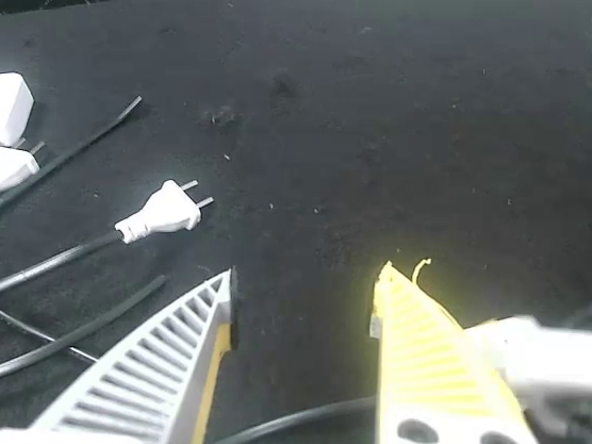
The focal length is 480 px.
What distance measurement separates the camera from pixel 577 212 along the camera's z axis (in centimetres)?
25.6

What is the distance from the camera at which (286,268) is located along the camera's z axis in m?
0.231

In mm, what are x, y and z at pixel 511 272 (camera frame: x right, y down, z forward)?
(101, 23, 232)

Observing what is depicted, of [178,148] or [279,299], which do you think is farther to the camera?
[178,148]

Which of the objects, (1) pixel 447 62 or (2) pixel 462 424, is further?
(1) pixel 447 62

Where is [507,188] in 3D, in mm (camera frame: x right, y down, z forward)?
(114, -18, 267)

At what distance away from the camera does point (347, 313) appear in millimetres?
217

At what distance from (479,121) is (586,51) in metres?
0.122

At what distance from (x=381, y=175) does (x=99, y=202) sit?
154 mm

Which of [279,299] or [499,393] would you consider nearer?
[499,393]

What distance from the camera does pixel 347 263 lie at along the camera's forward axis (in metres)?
0.234

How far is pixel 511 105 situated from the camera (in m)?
0.313

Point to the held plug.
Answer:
(551, 358)

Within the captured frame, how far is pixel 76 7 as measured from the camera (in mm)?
386

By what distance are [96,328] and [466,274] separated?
0.551ft

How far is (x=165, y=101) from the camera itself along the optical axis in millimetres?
310

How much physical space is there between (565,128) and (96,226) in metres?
0.278

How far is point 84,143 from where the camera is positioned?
280 millimetres
